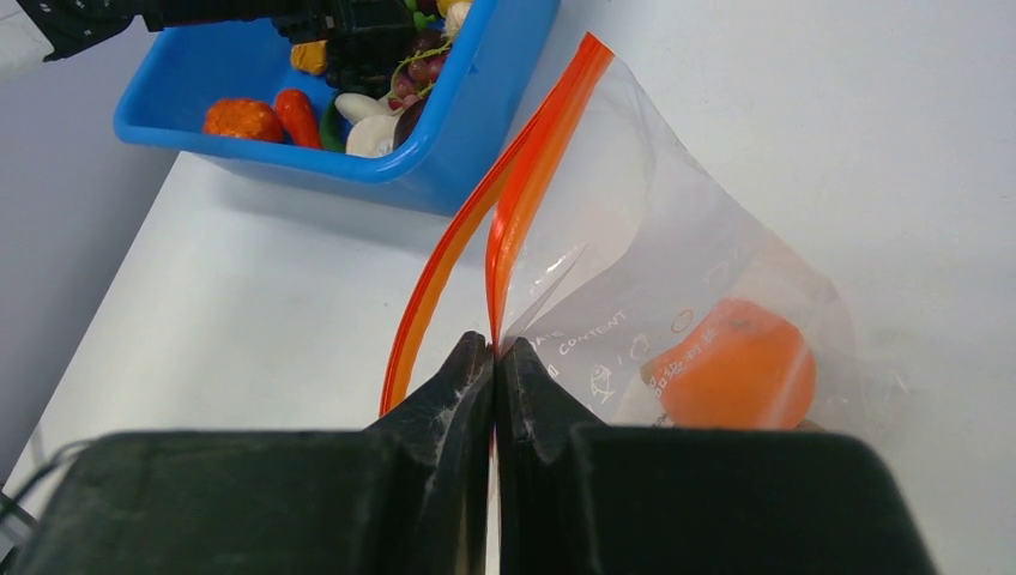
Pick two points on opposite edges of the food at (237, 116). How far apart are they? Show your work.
Physical size ≈ 7.6 cm
Opposite edges: (207, 113), (280, 122)
Size in the image = √((280 - 207)² + (122 - 113)²) = 74 px
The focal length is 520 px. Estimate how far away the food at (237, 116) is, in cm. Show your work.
Distance from the camera = focal length × physical size / size in the image = 520 × 7.6 / 74 = 53.4 cm
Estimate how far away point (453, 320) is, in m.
0.41
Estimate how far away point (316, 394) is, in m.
0.44
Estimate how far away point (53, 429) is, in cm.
57.3
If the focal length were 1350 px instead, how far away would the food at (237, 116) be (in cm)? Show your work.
Distance from the camera = focal length × physical size / size in the image = 1350 × 7.6 / 74 = 138.6 cm
